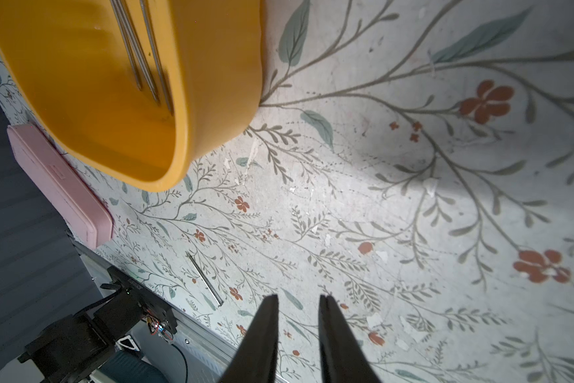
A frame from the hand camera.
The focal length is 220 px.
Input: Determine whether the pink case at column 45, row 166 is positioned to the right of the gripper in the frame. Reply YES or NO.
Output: NO.
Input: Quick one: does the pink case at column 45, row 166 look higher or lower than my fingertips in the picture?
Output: Higher.
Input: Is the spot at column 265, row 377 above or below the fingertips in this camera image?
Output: Below.
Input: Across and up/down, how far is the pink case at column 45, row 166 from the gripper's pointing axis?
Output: 37.6 centimeters to the left and 3.9 centimeters down.
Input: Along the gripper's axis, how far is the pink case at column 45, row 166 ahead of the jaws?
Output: 23.1 centimeters.
